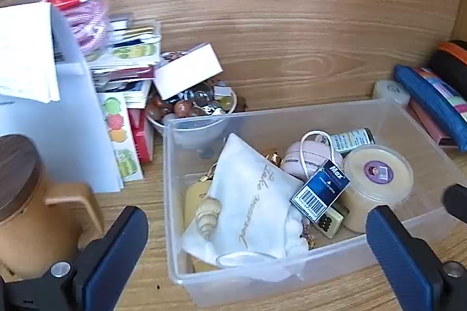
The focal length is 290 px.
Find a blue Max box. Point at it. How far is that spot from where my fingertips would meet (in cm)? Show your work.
Where the fingertips would meet: at (256, 205), depth: about 13.1 cm
Blue Max box: at (319, 190), depth: about 22.4 cm
Forward = object depth - fingertip depth = 22.4 - 13.1 = 9.3 cm
Right of the fingertips: about 5.0 cm
Down from the fingertips: about 1.4 cm
Distance = sqrt(forward^2 + right^2 + down^2) = sqrt(9.3^2 + 5.0^2 + 1.4^2) = 10.7 cm
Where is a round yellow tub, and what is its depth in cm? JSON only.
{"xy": [376, 183], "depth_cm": 23.1}
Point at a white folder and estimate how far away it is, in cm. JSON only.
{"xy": [69, 117], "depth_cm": 23.0}
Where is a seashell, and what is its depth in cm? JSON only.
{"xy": [208, 214], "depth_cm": 20.7}
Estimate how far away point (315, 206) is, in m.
0.219
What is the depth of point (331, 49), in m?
0.412
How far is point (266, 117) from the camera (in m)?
0.293
